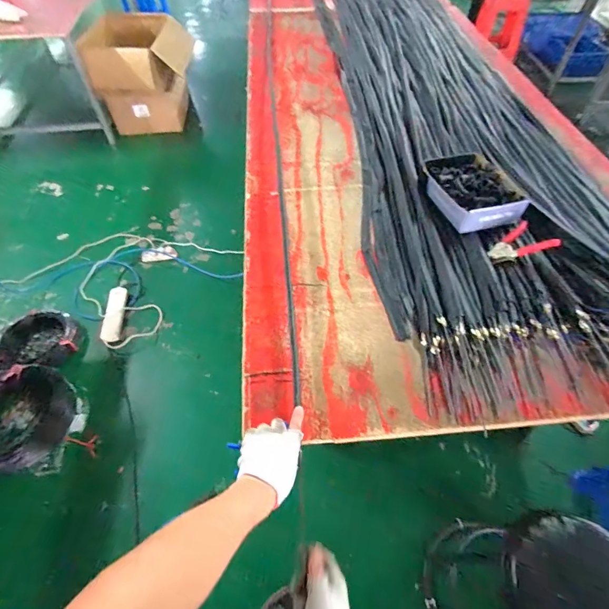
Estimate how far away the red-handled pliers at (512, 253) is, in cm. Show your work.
Edge pixels: (490, 260), (560, 239)
Physical size parallel to the image plane ≈ 18.1 cm
Size in the image = √((560 - 490)² + (260 - 239)²) = 73 px
Focal length ≈ 370 px
Distance = focal length × physical size / size in the image = 370 × 18.1 / 73 = 91.7 cm
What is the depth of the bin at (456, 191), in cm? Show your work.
Edge pixels: (430, 200), (528, 200)
Physical size parallel to the image plane ≈ 28.0 cm
Size in the image = 528 - 430 = 98 px
Distance = focal length × physical size / size in the image = 370 × 28.0 / 98 = 105.7 cm
